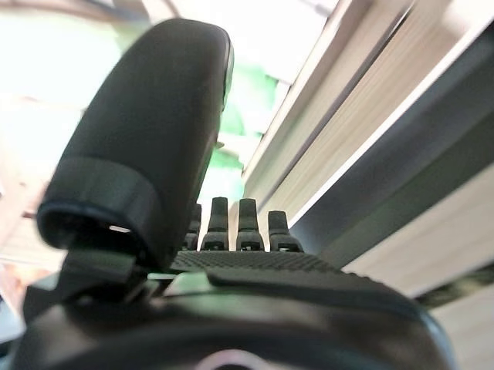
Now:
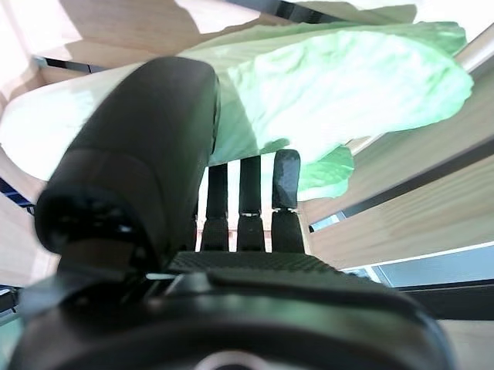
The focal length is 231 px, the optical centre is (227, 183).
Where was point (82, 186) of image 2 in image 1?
on the gripper
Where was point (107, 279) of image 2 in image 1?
on the gripper
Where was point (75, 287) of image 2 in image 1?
on the gripper
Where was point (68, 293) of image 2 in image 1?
on the gripper
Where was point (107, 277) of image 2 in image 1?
on the gripper
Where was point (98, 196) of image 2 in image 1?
on the gripper
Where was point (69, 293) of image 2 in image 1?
on the gripper
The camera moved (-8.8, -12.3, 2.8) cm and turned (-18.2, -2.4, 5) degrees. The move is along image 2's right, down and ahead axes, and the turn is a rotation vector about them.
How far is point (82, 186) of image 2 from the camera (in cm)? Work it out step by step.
Match in image 1: it moves with the camera, so can't triangulate
Depth by eye ≈ 4.7 cm
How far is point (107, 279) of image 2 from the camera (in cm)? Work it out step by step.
Match in image 1: it moves with the camera, so can't triangulate
Depth by eye ≈ 5.0 cm
